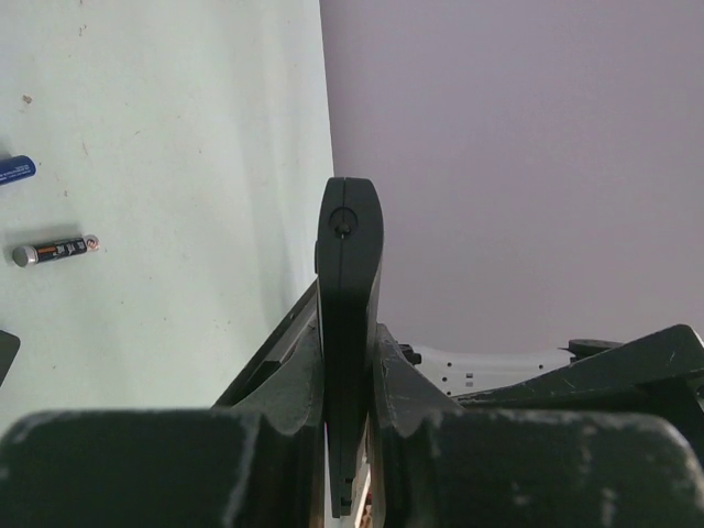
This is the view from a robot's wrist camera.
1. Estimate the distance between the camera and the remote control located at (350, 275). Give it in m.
0.09
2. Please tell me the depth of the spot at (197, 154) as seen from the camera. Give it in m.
0.34
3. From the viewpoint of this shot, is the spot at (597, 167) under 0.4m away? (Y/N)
N
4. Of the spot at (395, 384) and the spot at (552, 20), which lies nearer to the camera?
spot at (395, 384)
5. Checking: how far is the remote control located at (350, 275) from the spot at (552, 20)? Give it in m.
0.71
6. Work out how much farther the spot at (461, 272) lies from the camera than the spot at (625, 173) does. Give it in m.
0.13
